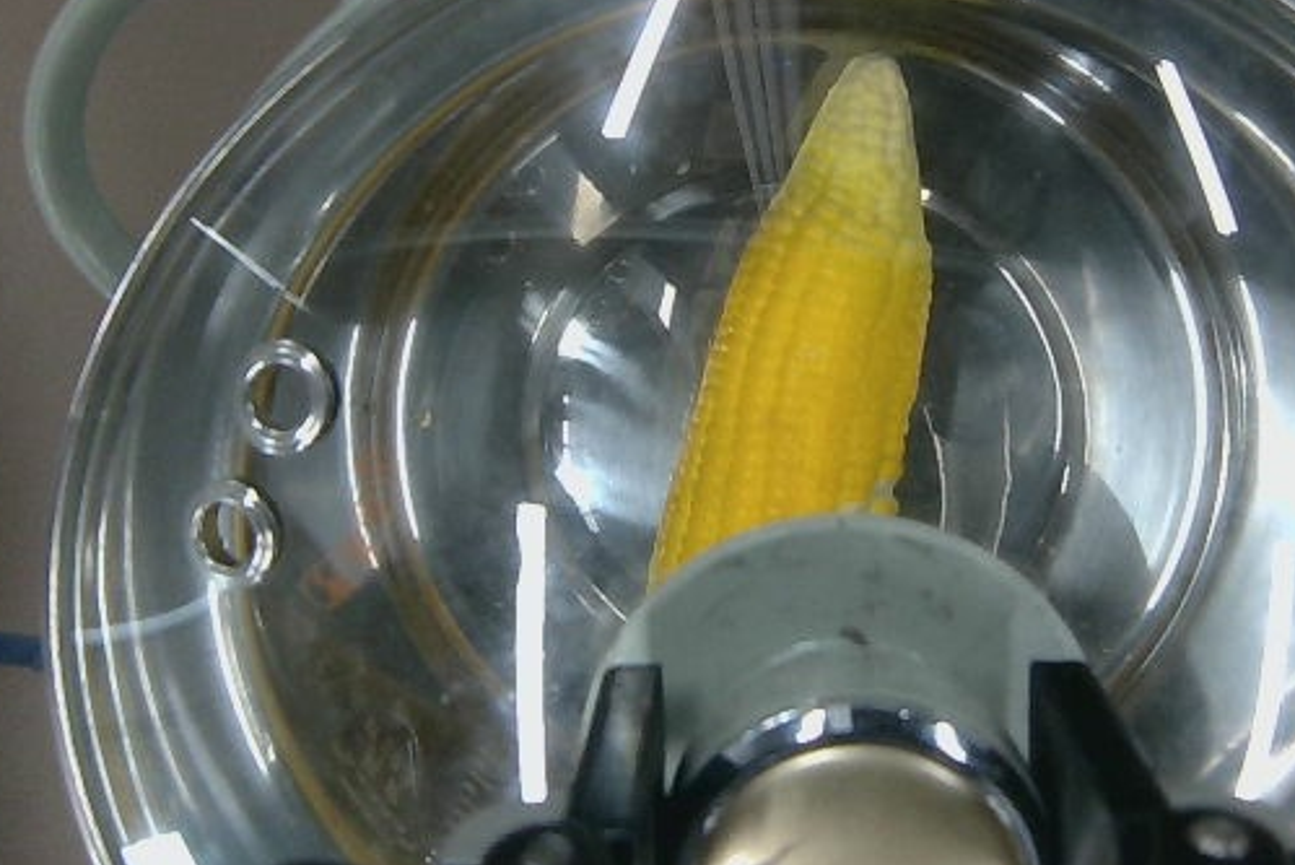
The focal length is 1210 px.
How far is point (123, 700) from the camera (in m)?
0.20
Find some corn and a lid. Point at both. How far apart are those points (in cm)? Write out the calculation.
Corn: at (816, 351), depth: about 23.4 cm
Lid: at (1244, 390), depth: about 25.5 cm
Difference in the image plane: about 9.2 cm
Depth difference = 25.5 - 23.4 = 2.1 cm
Straight-line distance = sqrt(difference in the image plane^2 + depth difference^2) = sqrt(9.2^2 + 2.1^2) = 9.4 cm
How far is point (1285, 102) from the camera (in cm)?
19.0
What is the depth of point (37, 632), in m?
0.34
